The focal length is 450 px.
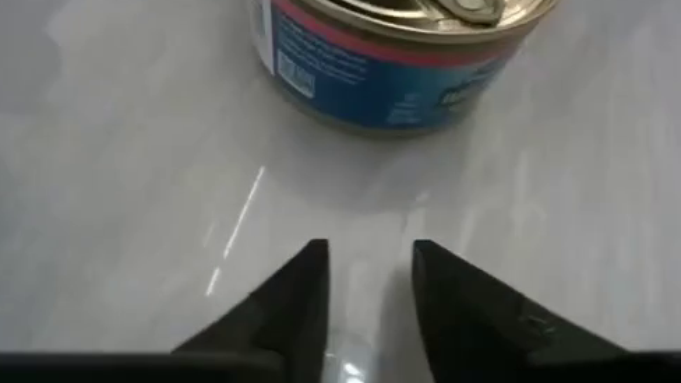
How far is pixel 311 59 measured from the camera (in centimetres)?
10.9

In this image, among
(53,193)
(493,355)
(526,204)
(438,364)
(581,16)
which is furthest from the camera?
(581,16)

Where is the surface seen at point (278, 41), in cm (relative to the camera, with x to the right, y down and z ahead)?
(-1.6, -3.7, 11.1)

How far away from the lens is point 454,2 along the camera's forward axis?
9.8 cm

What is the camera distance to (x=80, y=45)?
13.2cm

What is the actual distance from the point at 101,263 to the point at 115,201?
0.016m

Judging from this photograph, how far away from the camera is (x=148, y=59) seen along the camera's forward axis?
0.133m

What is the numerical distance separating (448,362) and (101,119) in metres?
0.106

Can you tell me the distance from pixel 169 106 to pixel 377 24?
0.217 feet

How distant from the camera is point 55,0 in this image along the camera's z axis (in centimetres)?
13.8

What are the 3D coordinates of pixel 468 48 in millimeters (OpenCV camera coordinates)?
(28, -32, 100)

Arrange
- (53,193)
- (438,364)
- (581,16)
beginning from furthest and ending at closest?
(581,16) > (53,193) > (438,364)

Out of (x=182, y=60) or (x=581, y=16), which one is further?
(x=581, y=16)

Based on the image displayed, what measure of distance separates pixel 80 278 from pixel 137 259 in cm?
1.3

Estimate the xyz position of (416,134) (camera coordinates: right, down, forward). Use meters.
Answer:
(0.022, -0.017, 0.134)

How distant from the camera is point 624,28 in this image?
175 mm

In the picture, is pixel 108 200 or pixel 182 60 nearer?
pixel 108 200

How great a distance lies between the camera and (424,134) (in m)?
0.135

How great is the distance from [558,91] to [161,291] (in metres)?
0.138

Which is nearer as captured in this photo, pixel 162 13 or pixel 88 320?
pixel 88 320

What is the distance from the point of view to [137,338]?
0.323ft

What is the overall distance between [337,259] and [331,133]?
0.125 feet

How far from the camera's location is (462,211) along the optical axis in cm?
12.6
